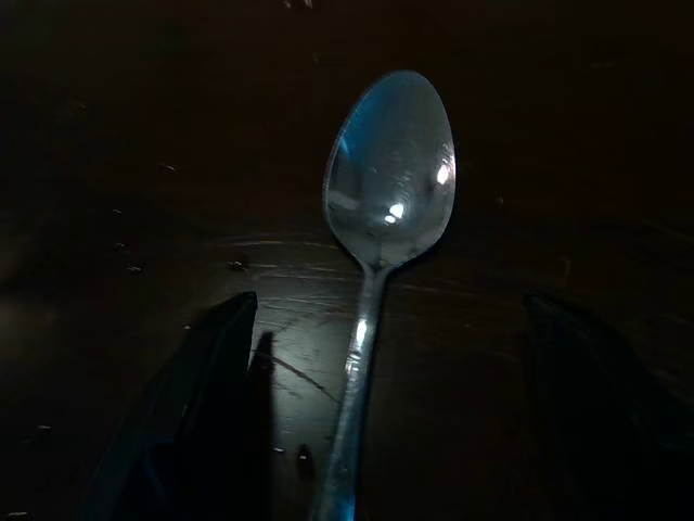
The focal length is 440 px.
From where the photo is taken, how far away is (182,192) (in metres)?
0.146

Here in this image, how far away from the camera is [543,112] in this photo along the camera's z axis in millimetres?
145

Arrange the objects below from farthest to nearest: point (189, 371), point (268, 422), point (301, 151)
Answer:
point (301, 151) → point (268, 422) → point (189, 371)

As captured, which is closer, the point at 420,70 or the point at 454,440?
the point at 454,440

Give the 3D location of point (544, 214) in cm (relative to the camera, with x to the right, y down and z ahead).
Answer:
(5.9, -1.1, 12.8)

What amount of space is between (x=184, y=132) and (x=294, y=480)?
0.121m

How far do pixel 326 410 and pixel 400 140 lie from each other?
0.263 ft

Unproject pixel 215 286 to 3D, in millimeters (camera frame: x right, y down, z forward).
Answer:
(-39, 10, 129)

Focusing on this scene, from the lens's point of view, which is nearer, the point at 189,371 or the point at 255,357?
the point at 189,371

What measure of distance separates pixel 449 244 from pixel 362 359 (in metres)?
0.042

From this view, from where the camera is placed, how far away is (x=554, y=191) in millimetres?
131

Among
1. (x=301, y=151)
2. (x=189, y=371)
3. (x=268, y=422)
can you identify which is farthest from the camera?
(x=301, y=151)

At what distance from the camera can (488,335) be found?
114mm

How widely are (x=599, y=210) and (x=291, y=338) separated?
9.7cm

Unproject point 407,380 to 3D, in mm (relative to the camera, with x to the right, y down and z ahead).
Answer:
(15, 32, 110)

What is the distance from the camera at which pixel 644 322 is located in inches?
4.43

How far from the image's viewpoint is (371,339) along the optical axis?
11.3 centimetres

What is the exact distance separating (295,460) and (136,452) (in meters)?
0.052

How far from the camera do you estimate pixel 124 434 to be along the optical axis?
6.8cm

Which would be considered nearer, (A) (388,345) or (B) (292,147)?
(A) (388,345)

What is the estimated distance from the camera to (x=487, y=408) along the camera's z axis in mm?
106

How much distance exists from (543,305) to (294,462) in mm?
71

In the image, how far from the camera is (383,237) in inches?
4.90
